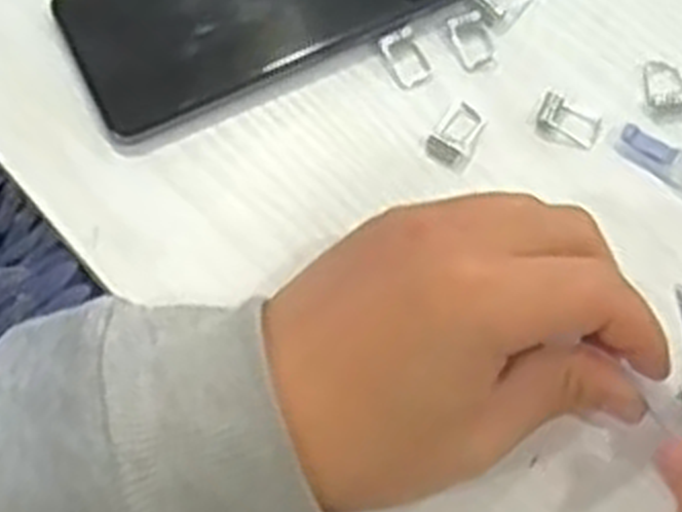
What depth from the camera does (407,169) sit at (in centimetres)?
43.6

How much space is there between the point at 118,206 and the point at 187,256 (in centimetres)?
3.3

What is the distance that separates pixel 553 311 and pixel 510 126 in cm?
11.8

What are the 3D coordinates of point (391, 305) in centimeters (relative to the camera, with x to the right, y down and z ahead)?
(1.5, 1.4, 34.0)

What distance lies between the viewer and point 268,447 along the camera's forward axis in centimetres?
34.6

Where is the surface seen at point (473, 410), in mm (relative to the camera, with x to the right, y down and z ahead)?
(39, 45, 348)

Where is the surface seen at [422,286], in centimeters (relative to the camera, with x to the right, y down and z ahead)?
(2.3, 0.9, 33.8)

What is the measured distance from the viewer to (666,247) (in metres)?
0.416

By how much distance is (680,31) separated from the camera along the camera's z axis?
1.488 feet

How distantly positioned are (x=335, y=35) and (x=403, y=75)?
32 millimetres

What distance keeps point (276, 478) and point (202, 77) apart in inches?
6.69

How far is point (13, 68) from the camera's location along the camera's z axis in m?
0.456

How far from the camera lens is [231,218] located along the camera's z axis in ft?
1.431

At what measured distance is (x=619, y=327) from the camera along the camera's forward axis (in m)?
0.356

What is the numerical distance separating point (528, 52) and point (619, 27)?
0.126 feet

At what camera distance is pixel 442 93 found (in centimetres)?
44.8

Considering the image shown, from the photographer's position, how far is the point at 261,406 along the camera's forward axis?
0.345 meters
